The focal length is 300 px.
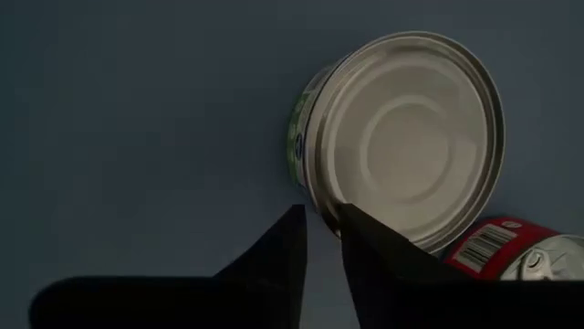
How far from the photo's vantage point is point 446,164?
0.14 m

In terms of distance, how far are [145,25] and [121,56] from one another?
0.01 metres

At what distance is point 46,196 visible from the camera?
10.4 centimetres

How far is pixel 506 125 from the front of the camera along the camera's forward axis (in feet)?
0.50

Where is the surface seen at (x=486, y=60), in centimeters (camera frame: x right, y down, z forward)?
(9.4, -5.1, 14.4)

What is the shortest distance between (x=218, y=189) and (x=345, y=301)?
82 mm

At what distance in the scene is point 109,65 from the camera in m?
0.10

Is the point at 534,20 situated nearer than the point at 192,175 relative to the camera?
No

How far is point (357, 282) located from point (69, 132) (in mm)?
108

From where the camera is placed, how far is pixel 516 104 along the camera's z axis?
0.15 m

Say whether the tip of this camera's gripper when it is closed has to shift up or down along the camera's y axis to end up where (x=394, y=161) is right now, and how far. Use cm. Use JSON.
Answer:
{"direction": "up", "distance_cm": 2.0}

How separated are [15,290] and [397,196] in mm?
152

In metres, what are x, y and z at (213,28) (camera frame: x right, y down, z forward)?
(-0.031, -0.051, 0.110)

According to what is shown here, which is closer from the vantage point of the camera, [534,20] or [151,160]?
[151,160]

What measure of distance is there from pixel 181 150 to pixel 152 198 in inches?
0.85

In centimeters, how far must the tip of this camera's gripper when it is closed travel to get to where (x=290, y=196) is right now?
2.3

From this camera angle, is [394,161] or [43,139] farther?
[394,161]

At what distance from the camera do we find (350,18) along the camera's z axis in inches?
4.86

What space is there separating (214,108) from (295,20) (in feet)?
0.15

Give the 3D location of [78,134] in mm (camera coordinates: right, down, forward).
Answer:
(-77, -11, 104)

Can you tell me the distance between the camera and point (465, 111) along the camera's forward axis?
13.0cm

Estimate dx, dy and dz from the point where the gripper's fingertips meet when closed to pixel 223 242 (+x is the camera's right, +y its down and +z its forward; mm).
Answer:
(-40, 13, 14)

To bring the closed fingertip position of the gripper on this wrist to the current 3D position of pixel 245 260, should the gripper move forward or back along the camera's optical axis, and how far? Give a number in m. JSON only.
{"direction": "back", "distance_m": 0.045}

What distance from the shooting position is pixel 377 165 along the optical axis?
12.8 centimetres

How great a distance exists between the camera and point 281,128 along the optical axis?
0.12 metres
